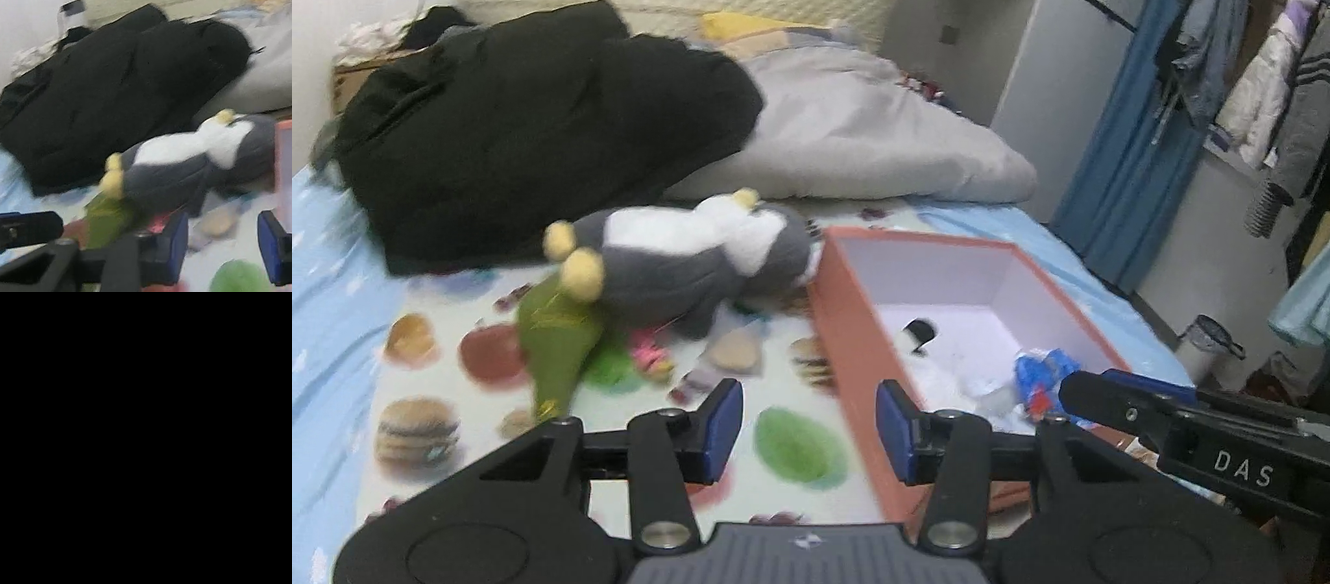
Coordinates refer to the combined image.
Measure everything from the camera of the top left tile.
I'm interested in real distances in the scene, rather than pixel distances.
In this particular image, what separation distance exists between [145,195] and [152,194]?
0.012m

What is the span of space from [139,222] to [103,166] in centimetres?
19.5

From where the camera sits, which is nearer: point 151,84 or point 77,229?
point 77,229

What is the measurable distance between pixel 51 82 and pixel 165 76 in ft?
0.996

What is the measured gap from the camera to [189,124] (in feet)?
2.446

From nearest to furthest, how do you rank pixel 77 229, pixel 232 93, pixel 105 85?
pixel 77 229, pixel 232 93, pixel 105 85

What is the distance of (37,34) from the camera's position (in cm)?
231.9

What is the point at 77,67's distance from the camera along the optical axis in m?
0.857

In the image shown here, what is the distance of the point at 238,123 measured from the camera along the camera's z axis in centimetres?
59.5

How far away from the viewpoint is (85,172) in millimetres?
781

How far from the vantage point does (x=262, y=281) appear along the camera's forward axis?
1.395 feet

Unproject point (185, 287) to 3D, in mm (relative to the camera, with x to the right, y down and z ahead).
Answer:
(49, 196, 463)

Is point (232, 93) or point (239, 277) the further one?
point (232, 93)

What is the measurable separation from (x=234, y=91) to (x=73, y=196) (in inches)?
16.32

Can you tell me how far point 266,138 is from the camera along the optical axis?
0.565 metres

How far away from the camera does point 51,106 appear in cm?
80.9

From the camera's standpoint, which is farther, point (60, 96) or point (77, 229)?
point (60, 96)

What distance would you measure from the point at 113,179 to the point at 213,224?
0.582ft

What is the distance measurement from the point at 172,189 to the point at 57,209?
0.308 metres

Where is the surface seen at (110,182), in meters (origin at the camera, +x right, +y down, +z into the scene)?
(-0.060, 0.059, 0.583)

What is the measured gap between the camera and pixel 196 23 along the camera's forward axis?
0.759 meters

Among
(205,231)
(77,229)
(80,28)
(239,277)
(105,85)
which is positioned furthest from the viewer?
(80,28)

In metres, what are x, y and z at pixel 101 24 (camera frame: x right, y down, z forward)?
(-0.296, -0.748, 2.123)
